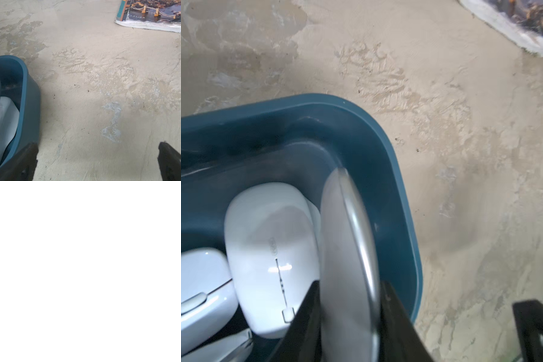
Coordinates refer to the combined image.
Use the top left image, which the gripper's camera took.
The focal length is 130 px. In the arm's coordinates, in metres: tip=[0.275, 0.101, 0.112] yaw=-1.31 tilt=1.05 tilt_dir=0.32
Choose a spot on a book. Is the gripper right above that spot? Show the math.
Book: pixel (165, 1)
Going straight down, the gripper lands at: (106, 158)
Error right in the image ~ 0.153 m
Error up in the image ~ 0.304 m
Image right, in the arm's axes = (cos(yaw), sin(yaw)) = (cos(-1.31), sin(-1.31)) = (0.258, -0.966)
Image up, in the arm's axes = (-sin(yaw), cos(yaw)) = (0.966, 0.258)
Move = error right * image right + error up * image up = 0.153 * (0.258, -0.966) + 0.304 * (0.966, 0.258) = (0.333, -0.069) m
Goal = tip + move = (0.275, 0.101) + (0.333, -0.069) = (0.608, 0.032) m
Length of the move = sqrt(0.333**2 + (-0.069)**2) = 0.340 m
Lined up (within 0.02 m)? 0.340 >= 0.02, so no
